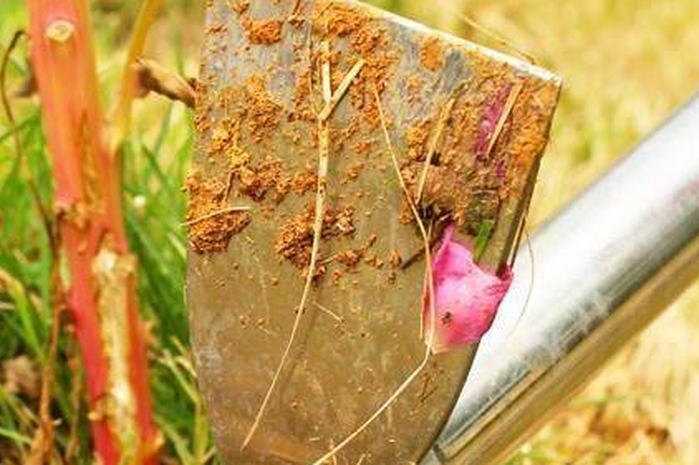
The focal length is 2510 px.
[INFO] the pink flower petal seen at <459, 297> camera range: 0.478 meters.
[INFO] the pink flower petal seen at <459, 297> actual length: 0.024 meters.
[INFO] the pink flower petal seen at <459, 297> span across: 0.015 meters.
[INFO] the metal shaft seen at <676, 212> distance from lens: 0.558 meters.
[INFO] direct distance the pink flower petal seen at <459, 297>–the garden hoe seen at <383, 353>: 0.023 meters.
